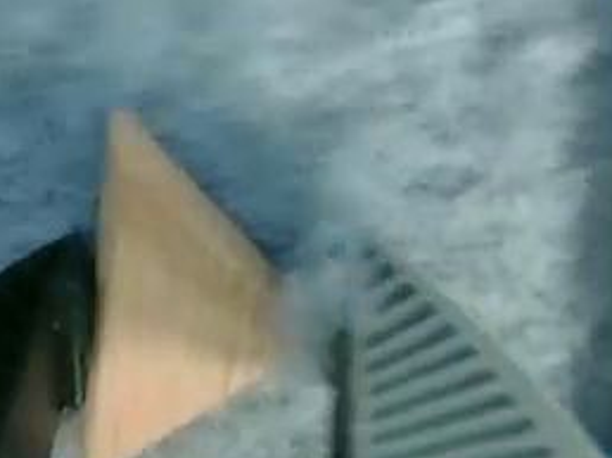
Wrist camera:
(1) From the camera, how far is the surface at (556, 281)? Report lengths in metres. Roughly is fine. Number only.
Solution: 0.12
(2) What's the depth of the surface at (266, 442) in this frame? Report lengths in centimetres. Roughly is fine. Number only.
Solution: 13
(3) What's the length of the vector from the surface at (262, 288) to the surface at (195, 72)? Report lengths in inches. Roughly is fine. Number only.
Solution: 1
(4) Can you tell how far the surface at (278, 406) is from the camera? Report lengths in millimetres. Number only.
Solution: 131
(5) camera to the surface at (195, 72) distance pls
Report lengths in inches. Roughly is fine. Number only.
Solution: 4
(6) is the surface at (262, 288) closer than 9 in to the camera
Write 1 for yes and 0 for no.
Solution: 1
